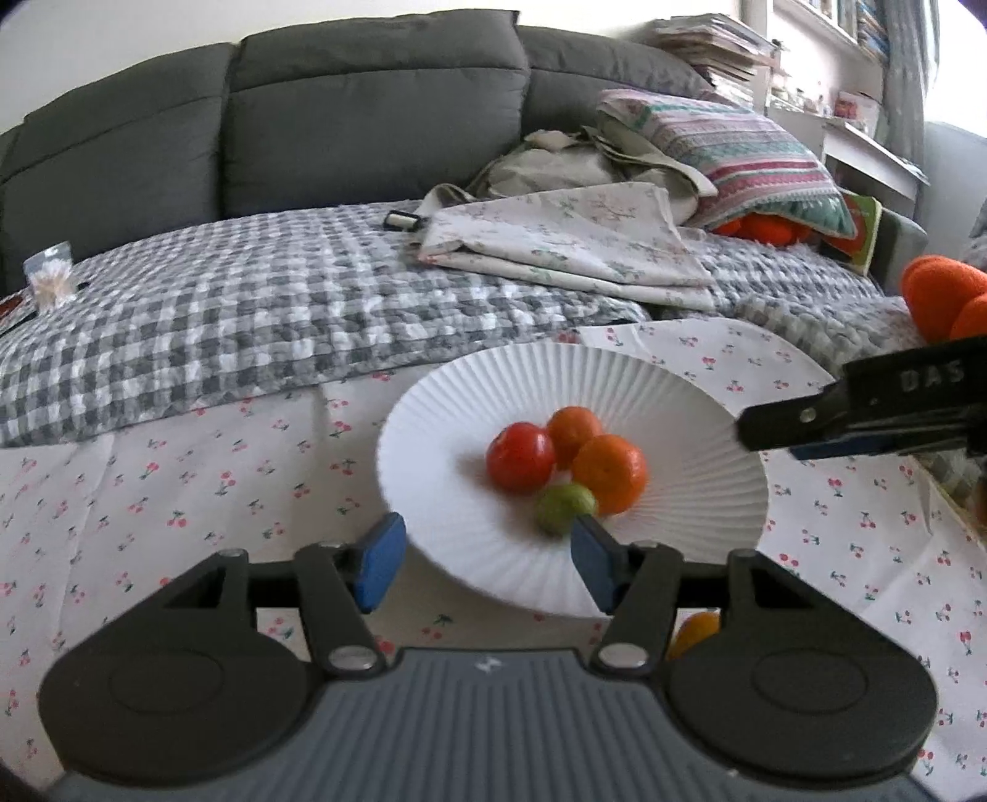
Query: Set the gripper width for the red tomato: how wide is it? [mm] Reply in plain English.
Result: Looks like 37 millimeters.
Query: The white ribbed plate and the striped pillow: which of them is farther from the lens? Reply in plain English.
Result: The striped pillow.
